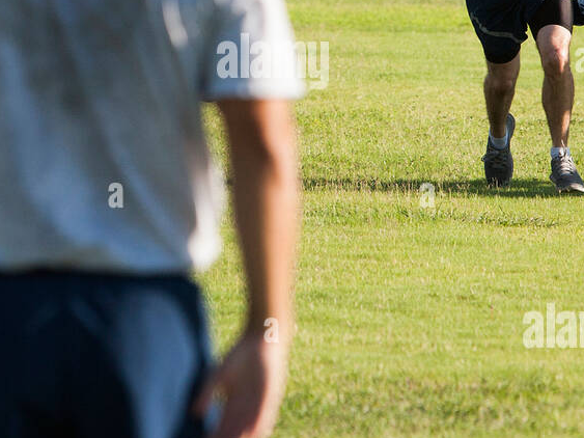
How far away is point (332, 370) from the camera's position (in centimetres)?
585

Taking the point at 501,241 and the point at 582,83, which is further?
the point at 582,83

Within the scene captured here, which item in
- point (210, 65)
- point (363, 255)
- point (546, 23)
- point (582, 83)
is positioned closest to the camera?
point (210, 65)

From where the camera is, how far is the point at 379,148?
9907 millimetres

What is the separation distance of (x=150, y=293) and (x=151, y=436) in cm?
23

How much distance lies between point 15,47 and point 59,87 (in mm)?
95

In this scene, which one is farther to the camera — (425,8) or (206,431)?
(425,8)

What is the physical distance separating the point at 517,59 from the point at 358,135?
1418 millimetres

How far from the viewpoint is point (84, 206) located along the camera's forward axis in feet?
8.65

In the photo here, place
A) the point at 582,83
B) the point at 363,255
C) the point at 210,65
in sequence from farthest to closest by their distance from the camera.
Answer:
the point at 582,83
the point at 363,255
the point at 210,65

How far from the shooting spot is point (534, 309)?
667cm

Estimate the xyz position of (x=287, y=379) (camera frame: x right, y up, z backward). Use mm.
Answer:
(-15, -556, -5784)

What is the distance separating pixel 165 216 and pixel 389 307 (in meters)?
4.06

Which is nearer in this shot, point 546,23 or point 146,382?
point 146,382

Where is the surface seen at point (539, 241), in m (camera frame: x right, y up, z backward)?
(1.17, -0.10, -7.82)

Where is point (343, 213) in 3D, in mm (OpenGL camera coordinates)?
(261, 29, -8309)

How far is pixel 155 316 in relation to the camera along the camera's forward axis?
2654 millimetres

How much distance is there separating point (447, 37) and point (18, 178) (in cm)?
1261

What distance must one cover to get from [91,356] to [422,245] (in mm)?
5172

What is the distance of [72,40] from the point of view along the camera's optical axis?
256 cm

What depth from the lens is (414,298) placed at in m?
6.81

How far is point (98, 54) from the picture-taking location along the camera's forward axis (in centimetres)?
258

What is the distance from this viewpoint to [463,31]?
50.7ft
